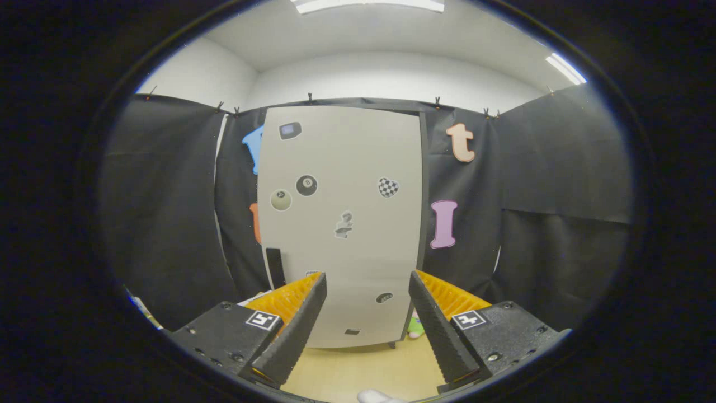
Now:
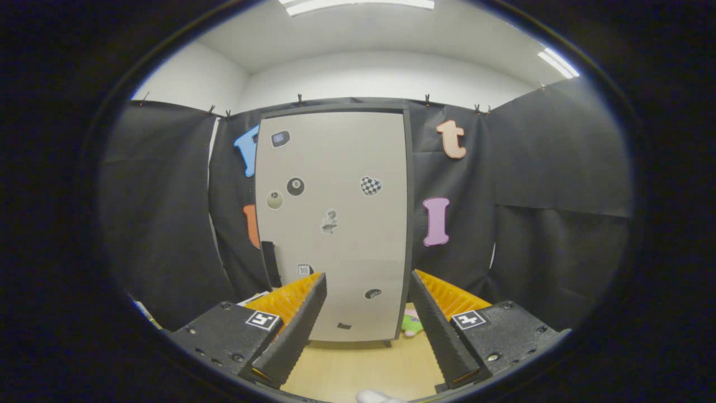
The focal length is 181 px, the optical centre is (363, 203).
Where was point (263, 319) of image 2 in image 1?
on the gripper
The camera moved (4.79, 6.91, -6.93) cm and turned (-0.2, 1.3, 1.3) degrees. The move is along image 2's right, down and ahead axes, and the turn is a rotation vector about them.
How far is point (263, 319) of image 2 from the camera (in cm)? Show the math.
Match in image 1: it moves with the camera, so can't triangulate
Depth ≈ 6.0 cm
